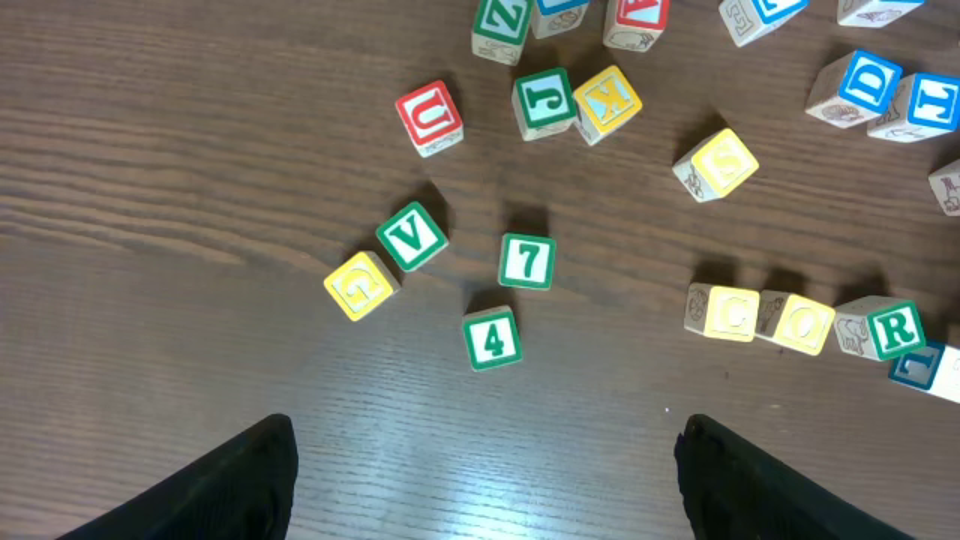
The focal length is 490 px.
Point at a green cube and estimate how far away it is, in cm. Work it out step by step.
Pixel: (411, 237)
Edge pixels: (394, 215), (428, 259)
Size in the image = √((428 - 394)² + (259 - 215)²) = 56 px
Real size ≈ 3.2 cm
Depth = focal length × real size / size in the image = 490 × 3.2 / 56 = 28.0 cm
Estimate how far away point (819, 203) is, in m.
0.312
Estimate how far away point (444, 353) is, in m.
0.312
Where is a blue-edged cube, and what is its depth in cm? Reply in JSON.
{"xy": [855, 87], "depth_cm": 28.0}
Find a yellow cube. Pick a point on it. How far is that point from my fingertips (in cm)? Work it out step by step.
Where the fingertips would meet: pixel (478, 443), depth ≈ 9.5 cm
Yellow cube: pixel (362, 284), depth ≈ 28.0 cm
Ahead = object depth - fingertip depth = 28.0 - 9.5 = 18.5 cm
Right of the fingertips ≈ -6.8 cm
Down from the fingertips ≈ -2.6 cm
Distance = √(ahead² + right² + down²) = √(18.5² + (-6.8)² + (-2.6)²) = 19.9 cm
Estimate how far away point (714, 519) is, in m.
0.081
